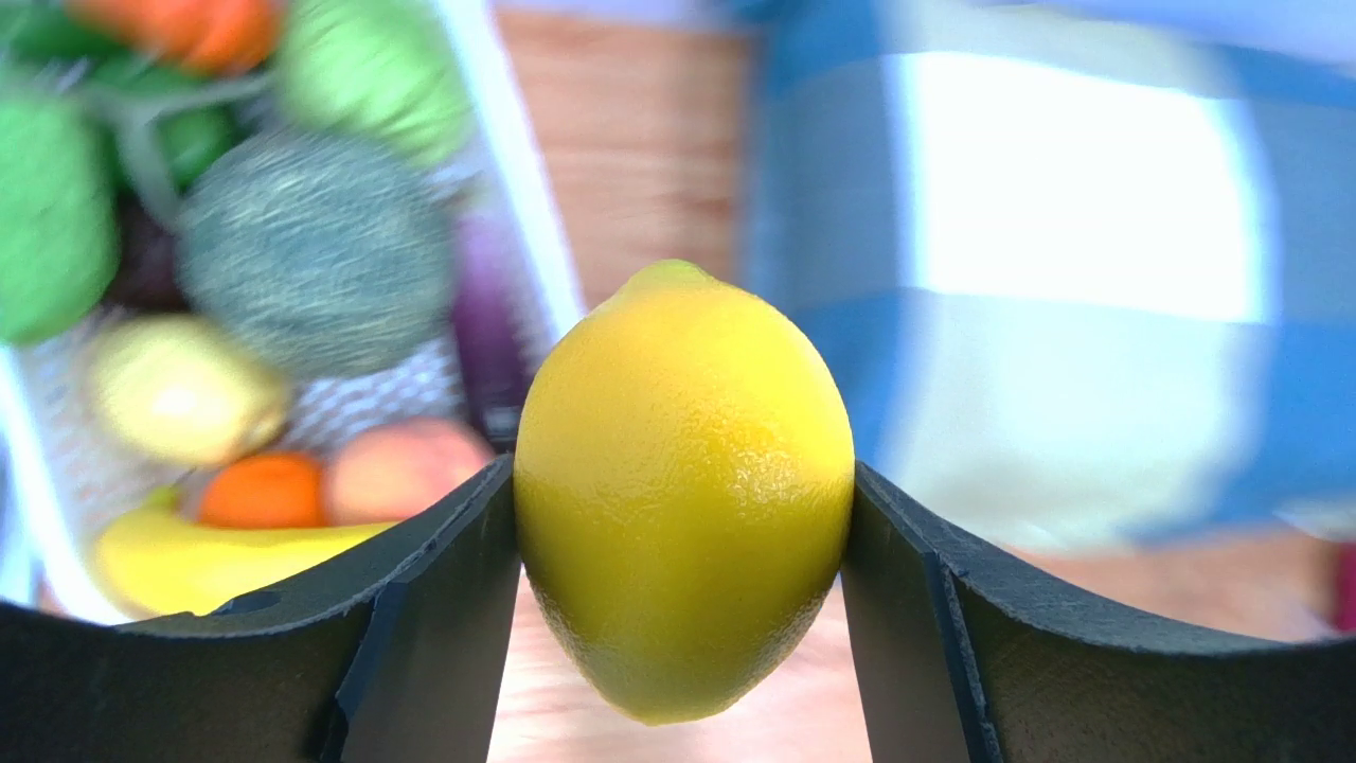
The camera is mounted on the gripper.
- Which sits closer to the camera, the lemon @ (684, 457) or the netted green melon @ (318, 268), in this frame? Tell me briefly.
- The lemon, I think.
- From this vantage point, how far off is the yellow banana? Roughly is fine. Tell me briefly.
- Roughly 278 millimetres.
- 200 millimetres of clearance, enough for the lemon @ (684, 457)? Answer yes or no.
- yes
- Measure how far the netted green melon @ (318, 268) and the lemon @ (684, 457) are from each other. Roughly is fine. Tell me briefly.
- Close to 256 millimetres.
